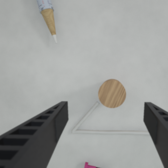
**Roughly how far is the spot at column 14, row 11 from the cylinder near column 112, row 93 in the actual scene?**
Roughly 16.8 centimeters.

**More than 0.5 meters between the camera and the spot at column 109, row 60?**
no

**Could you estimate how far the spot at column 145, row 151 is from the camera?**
22.1 centimeters or so.

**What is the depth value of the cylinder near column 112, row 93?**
18.3 centimeters from the camera.

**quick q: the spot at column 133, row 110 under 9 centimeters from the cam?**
no

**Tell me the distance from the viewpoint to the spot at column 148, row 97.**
The camera is 21.6 centimeters from the spot at column 148, row 97.

